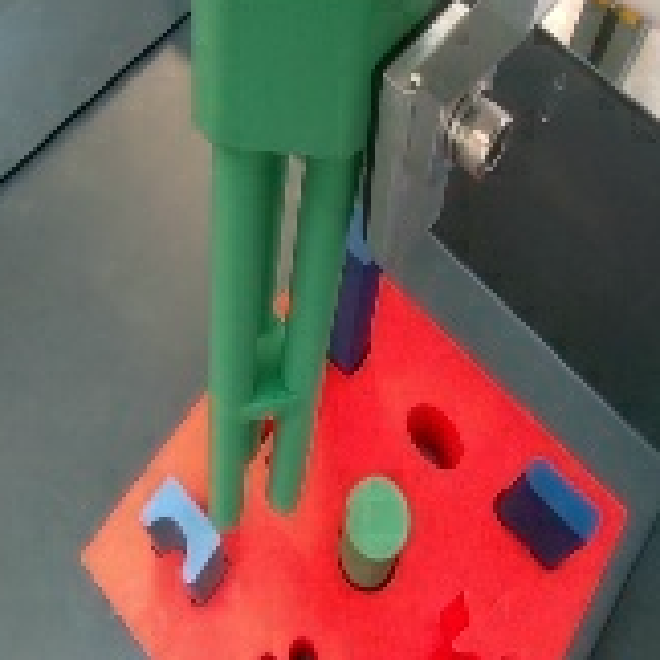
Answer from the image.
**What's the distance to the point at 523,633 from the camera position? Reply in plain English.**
Estimated at 36.8 centimeters.

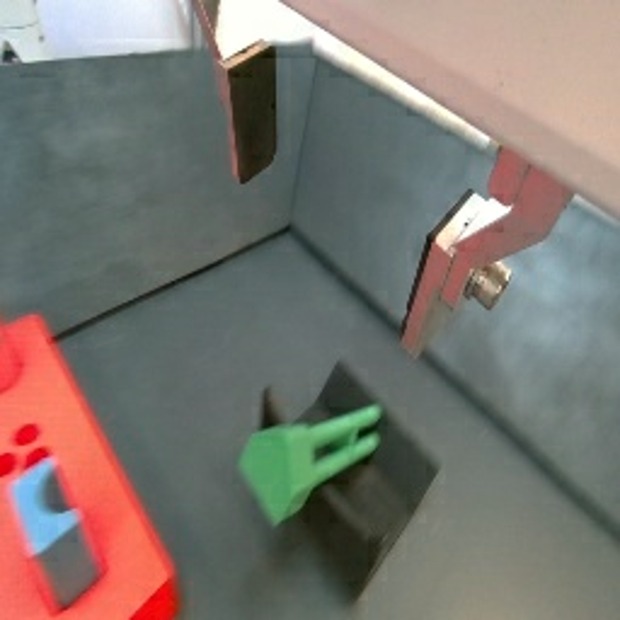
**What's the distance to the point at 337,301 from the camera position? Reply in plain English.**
Estimated at 49.7 centimeters.

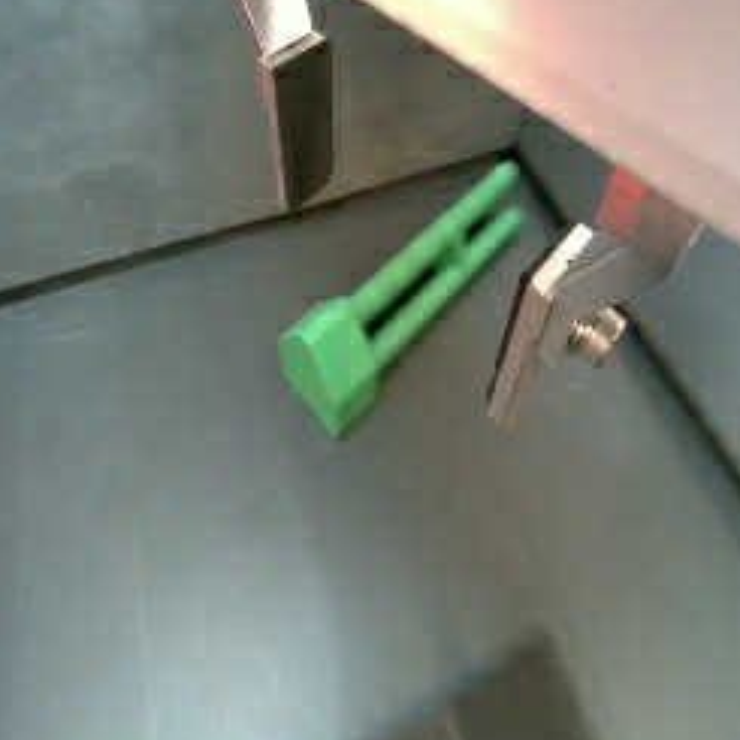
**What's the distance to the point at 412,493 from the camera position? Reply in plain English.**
Estimated at 20.6 centimeters.

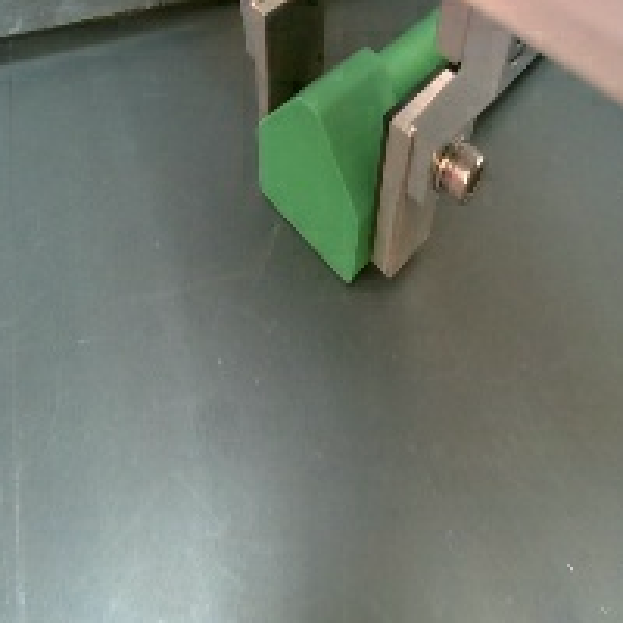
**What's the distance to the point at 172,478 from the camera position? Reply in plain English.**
Estimated at 11.8 centimeters.

